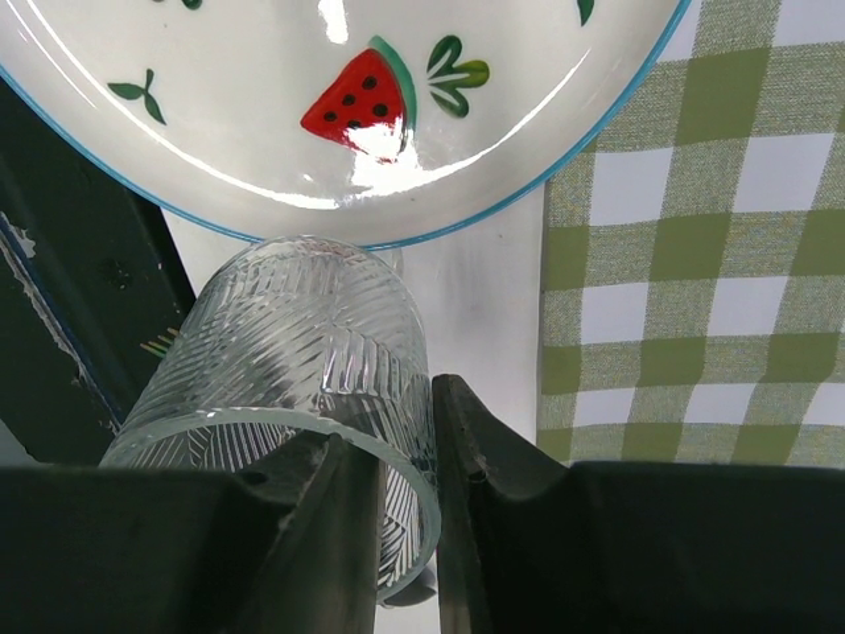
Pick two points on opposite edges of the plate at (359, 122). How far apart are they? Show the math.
Real size: about 16.4 cm
Opposite edges: (50, 123), (605, 123)
Apparent size = 605 - 50 = 555 px
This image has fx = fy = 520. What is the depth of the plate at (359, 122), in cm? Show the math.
Depth = focal length * real size / apparent size = 520 * 16.4 / 555 = 15.4 cm
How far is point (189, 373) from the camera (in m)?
0.106
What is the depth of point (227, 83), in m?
0.158
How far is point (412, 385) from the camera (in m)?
0.119
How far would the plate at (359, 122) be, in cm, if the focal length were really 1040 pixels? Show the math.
Depth = focal length * real size / apparent size = 1040 * 16.4 / 555 = 30.7 cm
